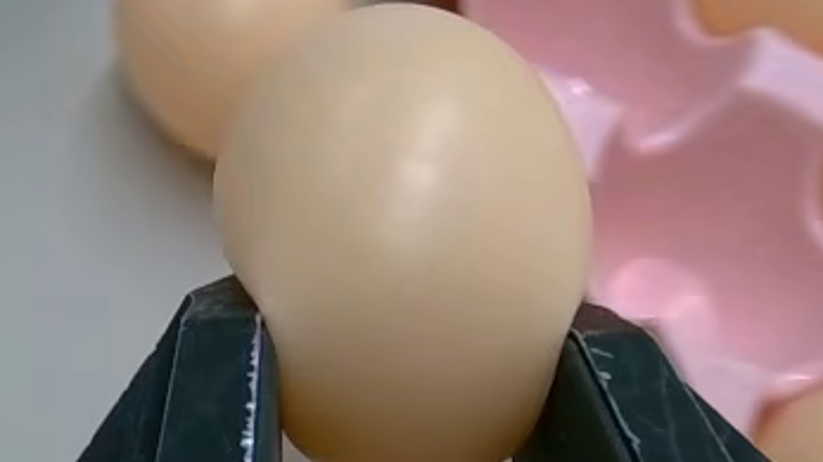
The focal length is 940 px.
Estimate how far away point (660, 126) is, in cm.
15.9
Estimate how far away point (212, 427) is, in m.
0.07
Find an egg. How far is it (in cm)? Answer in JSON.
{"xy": [402, 188], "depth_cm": 7.8}
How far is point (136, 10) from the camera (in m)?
0.14
